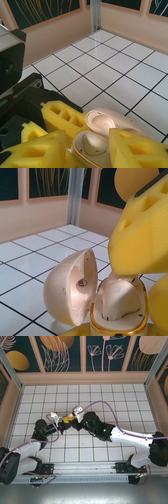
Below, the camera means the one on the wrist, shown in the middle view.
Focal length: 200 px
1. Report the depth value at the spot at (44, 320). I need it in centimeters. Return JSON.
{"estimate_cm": 37}
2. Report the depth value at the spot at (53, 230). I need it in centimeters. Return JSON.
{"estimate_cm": 79}
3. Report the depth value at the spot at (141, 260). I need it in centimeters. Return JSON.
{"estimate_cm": 9}
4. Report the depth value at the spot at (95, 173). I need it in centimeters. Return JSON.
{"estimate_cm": 83}
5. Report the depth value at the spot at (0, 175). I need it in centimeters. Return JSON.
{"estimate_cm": 62}
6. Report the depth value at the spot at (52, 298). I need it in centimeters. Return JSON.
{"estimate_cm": 7}
